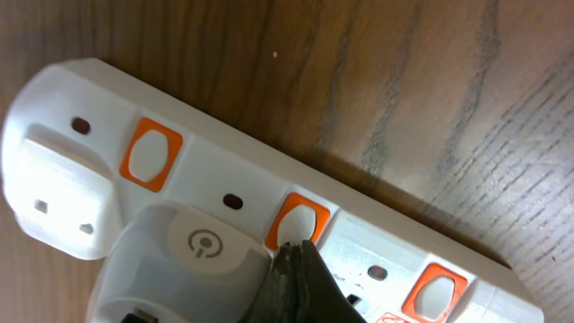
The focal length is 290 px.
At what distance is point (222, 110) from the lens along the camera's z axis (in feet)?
0.354

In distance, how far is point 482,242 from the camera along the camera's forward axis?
11.4cm

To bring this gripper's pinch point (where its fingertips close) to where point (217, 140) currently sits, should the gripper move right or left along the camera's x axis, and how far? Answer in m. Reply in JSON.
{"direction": "left", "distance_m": 0.022}

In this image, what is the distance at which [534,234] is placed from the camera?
0.109m

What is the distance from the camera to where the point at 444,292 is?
0.099m

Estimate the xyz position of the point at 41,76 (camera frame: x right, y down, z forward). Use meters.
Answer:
(-0.076, -0.026, 0.090)

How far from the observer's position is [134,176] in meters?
0.096

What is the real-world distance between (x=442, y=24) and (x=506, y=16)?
1.6cm

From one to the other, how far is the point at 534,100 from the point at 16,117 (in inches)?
6.46

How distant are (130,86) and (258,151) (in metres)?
0.049

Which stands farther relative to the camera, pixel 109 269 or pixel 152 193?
pixel 152 193

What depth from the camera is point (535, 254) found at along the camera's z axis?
0.112 metres

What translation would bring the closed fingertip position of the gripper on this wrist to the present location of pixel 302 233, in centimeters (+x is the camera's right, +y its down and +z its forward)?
(0.6, -1.0, 0.3)

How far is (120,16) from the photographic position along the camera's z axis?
99mm

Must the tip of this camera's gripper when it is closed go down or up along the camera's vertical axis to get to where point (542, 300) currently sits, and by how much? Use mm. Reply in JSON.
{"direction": "down", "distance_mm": 24}

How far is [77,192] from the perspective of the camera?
0.324 ft

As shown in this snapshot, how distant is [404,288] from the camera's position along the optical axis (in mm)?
100

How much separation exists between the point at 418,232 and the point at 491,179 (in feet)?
0.104

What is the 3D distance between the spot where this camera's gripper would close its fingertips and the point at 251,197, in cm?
2.5

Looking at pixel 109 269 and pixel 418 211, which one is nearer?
pixel 109 269

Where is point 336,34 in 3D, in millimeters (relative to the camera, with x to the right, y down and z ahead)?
(16, -39, 90)

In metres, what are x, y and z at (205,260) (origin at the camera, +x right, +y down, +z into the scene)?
(-0.020, 0.025, 0.073)

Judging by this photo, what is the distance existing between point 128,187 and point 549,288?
168 mm

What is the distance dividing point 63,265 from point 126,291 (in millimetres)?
139

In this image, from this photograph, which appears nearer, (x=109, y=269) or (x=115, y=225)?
(x=109, y=269)
